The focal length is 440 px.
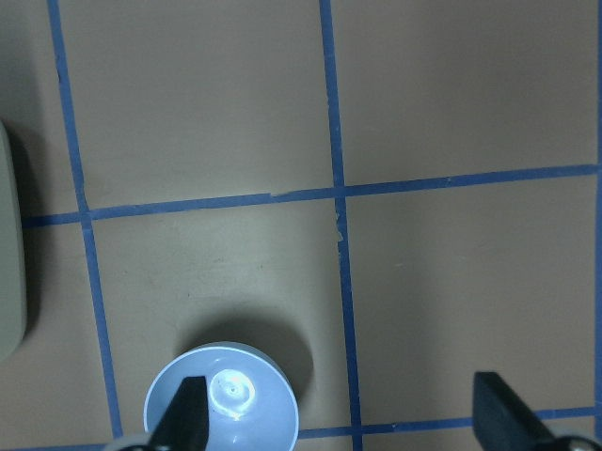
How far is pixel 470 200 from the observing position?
42.0cm

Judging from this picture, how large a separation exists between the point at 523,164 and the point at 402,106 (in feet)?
0.423

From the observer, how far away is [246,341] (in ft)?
1.453

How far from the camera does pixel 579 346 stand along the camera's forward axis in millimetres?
444

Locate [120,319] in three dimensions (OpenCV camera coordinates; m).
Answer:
(-0.183, 0.093, 0.438)

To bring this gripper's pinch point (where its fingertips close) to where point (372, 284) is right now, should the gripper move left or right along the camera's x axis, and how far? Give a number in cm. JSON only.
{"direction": "right", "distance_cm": 5.7}

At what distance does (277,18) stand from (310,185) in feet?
0.501

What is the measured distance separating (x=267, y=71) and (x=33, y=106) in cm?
21.9

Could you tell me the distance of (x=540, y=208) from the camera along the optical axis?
0.421 meters

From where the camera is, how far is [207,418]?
0.479 feet

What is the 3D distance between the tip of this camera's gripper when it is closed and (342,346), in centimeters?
29.2

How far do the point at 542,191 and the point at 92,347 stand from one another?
47.0cm

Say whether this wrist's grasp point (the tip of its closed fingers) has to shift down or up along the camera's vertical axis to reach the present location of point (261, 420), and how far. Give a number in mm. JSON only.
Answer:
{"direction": "down", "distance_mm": 133}

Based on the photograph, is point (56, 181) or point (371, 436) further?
point (371, 436)

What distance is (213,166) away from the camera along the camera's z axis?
0.413 meters

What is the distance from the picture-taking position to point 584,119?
40.7cm

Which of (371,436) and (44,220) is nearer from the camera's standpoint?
(44,220)

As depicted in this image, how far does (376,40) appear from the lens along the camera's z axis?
39.5 cm

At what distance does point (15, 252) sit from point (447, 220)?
0.398 metres

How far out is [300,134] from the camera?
0.408 meters

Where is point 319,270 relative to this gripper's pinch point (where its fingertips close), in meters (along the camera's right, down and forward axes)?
(0.003, -0.015, 0.270)

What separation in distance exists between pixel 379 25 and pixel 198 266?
282mm

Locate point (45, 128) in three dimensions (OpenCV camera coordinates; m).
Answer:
(-0.240, -0.092, 0.406)

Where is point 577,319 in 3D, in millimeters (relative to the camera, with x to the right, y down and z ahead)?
(276, 94, 439)
